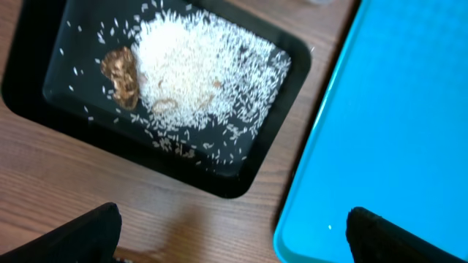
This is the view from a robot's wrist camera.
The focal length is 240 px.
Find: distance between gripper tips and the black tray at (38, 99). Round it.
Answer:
29 centimeters
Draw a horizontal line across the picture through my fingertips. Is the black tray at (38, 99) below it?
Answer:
no
